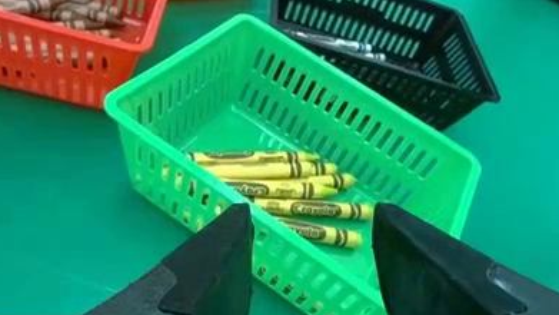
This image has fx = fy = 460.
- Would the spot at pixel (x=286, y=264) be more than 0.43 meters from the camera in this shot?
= No.
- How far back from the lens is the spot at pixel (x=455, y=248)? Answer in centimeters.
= 8.1
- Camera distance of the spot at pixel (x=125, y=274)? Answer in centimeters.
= 19.9
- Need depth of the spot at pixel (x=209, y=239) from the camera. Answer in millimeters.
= 86
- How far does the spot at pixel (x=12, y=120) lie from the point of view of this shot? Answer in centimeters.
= 22.7
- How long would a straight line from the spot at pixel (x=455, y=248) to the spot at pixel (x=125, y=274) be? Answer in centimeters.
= 15.6
